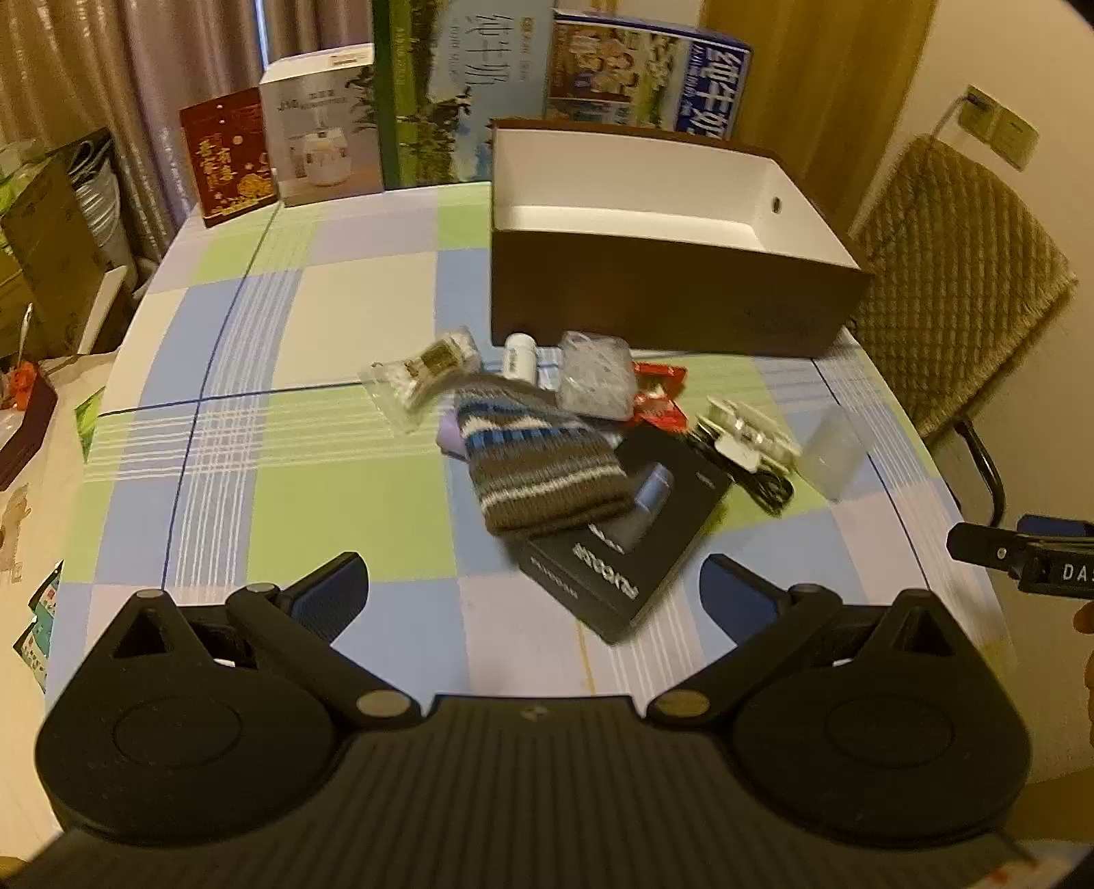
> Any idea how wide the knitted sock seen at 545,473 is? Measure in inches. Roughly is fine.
About 3 in
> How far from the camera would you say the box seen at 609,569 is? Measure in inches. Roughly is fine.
About 11 in
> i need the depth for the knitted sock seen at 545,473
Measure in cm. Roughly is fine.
About 29 cm
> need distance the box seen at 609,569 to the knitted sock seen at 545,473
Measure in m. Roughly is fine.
About 0.07 m
